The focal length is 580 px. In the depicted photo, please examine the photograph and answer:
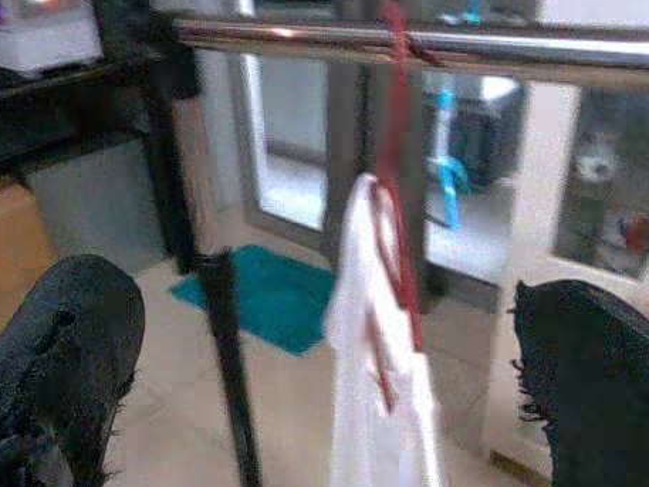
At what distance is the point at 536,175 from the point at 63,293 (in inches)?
32.14

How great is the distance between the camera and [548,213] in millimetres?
840

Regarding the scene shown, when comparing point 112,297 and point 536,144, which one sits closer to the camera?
point 112,297

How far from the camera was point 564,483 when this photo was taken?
3.22 inches

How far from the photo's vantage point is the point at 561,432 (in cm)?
8.4

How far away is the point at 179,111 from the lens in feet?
1.26

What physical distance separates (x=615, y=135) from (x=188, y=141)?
596mm

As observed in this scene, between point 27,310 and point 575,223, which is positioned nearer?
point 27,310

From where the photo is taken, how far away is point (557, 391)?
8.7 centimetres

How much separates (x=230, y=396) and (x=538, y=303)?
0.48 metres

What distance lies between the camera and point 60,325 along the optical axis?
7.3 centimetres

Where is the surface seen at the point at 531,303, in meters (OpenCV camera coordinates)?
(0.035, 0.010, 0.101)

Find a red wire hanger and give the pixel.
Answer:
[398,239]

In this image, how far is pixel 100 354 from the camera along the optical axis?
7.7 centimetres

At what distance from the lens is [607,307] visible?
0.09m

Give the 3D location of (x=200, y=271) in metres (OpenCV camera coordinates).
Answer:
(-0.100, 0.023, 0.458)

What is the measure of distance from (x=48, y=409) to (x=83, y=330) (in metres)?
0.01
